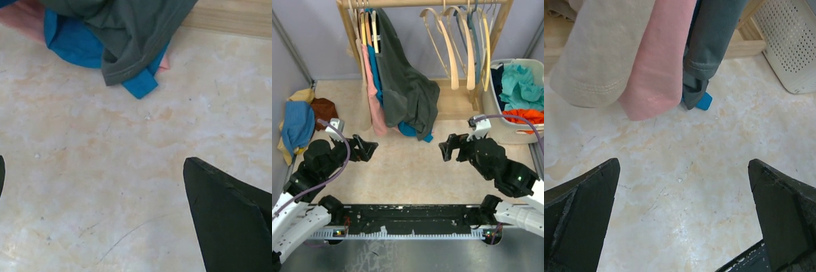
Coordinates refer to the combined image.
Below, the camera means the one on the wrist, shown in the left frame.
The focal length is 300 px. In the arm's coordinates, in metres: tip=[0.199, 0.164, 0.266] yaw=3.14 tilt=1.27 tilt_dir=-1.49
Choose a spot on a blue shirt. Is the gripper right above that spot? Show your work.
Blue shirt: pixel (79, 41)
Spot straight below the gripper: (150, 215)
Offset right in the picture ≈ -0.081 m
Offset up in the picture ≈ 0.239 m
Picture right, in the arm's axes = (cos(yaw), sin(yaw)) = (cos(3.14), sin(3.14)) = (-1.000, 0.002)
Picture up, in the arm's axes = (-sin(yaw), cos(yaw)) = (-0.002, -1.000)
Move = offset right × picture right + offset up × picture up = -0.081 × (-1.000, 0.002) + 0.239 × (-0.002, -1.000) = (0.081, -0.239) m
Target = tip + move = (0.199, 0.164) + (0.081, -0.239) = (0.280, -0.075) m
Length of the move = √(0.081² + (-0.239)²) = 0.252 m
Lined up (within 0.02 m)? 0.252 ≥ 0.02, so no
